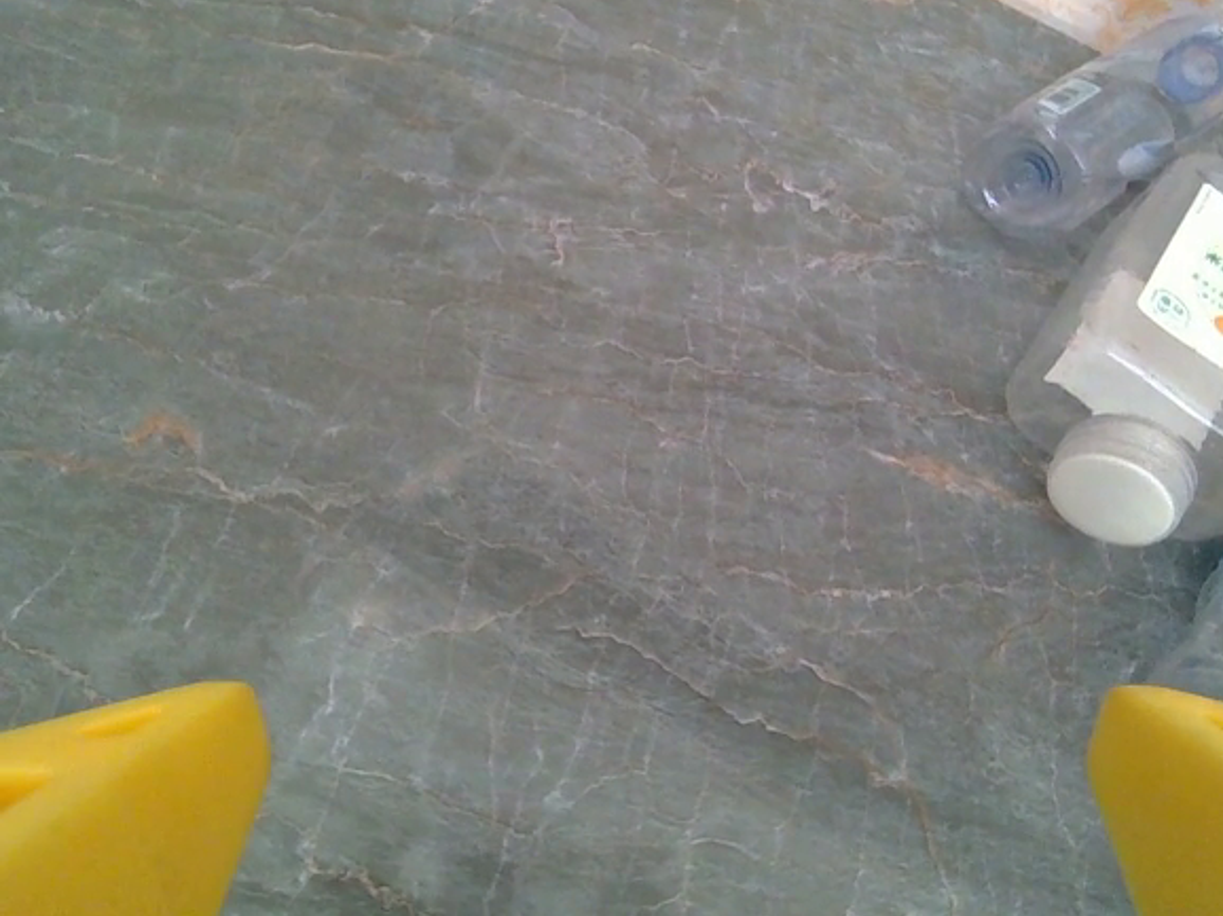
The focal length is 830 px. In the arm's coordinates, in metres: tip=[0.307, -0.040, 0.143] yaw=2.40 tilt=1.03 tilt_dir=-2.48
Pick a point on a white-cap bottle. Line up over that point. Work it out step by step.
White-cap bottle: pixel (1185, 364)
Going straight down, the gripper lands at: (544, 835)
Offset right in the image ≈ 0.185 m
Offset up in the image ≈ 0.133 m
Image right, in the arm's axes = (cos(yaw), sin(yaw)) = (cos(2.40), sin(2.40)) = (-0.737, 0.675)
Image up, in the arm's axes = (-sin(yaw), cos(yaw)) = (-0.675, -0.737)
Move = offset right × image right + offset up × image up = 0.185 × (-0.737, 0.675) + 0.133 × (-0.675, -0.737) = (-0.226, 0.027) m
New position = tip + move = (0.307, -0.040) + (-0.226, 0.027) = (0.081, -0.013) m
Length of the move = √((-0.226)² + 0.027²) = 0.228 m
Lined up already (within 0.02 m)? 0.228 ≥ 0.02, so no
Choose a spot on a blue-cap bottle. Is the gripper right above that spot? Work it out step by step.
Blue-cap bottle: pixel (1101, 121)
Going straight down, the gripper lands at: (544, 835)
Offset right in the image ≈ 0.188 m
Offset up in the image ≈ 0.247 m
Image right, in the arm's axes = (cos(yaw), sin(yaw)) = (cos(2.40), sin(2.40)) = (-0.737, 0.675)
Image up, in the arm's axes = (-sin(yaw), cos(yaw)) = (-0.675, -0.737)
Move = offset right × image right + offset up × image up = 0.188 × (-0.737, 0.675) + 0.247 × (-0.675, -0.737) = (-0.305, -0.055) m
New position = tip + move = (0.307, -0.040) + (-0.305, -0.055) = (0.002, -0.095) m
Length of the move = √((-0.305)² + (-0.055)²) = 0.310 m
Lined up (within 0.02 m)? 0.310 ≥ 0.02, so no
